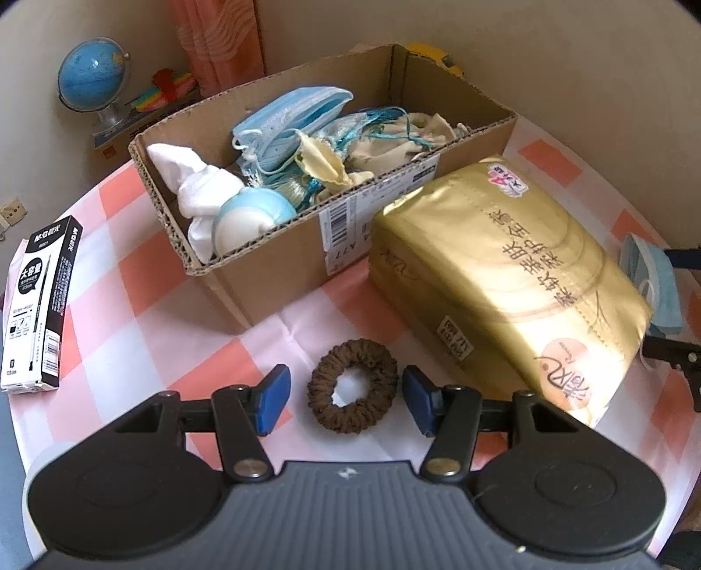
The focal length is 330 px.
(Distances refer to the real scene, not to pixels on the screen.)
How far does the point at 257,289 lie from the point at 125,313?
0.119m

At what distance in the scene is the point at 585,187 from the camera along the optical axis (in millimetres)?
235

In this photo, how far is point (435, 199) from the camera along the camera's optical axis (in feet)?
0.467

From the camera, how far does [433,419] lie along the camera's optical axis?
0.099m

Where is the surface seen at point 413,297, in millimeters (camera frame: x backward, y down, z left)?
(-151, 1, -31)

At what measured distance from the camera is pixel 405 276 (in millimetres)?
148

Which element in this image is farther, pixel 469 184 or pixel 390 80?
pixel 390 80

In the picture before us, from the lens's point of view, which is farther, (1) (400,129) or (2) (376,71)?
(2) (376,71)

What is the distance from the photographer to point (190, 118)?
0.179 m

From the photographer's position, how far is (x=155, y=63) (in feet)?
2.302

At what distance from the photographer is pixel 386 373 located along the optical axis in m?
0.151

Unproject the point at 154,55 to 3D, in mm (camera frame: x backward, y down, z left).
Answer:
(-679, -750, 602)

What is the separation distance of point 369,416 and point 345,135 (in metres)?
0.159

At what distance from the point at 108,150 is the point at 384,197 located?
87.3cm

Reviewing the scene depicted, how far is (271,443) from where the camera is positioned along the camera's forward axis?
151 millimetres

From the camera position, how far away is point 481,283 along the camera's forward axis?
12.2 centimetres

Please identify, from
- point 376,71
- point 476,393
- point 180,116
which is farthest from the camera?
point 376,71

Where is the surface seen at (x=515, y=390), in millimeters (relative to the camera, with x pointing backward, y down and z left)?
(-115, 38, -67)

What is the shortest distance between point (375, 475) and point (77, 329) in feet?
0.785

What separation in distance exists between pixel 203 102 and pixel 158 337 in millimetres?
157

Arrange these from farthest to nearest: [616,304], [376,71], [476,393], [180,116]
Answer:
[376,71] → [180,116] → [616,304] → [476,393]

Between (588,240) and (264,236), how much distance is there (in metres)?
0.157

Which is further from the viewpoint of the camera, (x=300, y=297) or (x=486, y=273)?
(x=300, y=297)
